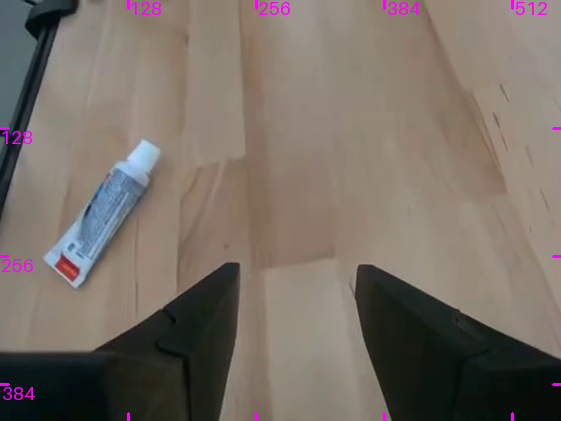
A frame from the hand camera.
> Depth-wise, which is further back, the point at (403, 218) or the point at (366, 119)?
The point at (366, 119) lies farther out.
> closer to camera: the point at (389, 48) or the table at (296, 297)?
the table at (296, 297)
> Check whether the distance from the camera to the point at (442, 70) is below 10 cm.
No.
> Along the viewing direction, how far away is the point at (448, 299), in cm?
The camera is 18.0 cm from the point at (448, 299).
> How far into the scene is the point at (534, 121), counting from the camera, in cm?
It's roughly 21.3 cm from the lens.
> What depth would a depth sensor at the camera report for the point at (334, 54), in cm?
About 27.3 cm.
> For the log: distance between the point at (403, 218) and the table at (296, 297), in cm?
It comes to 7.1 cm.
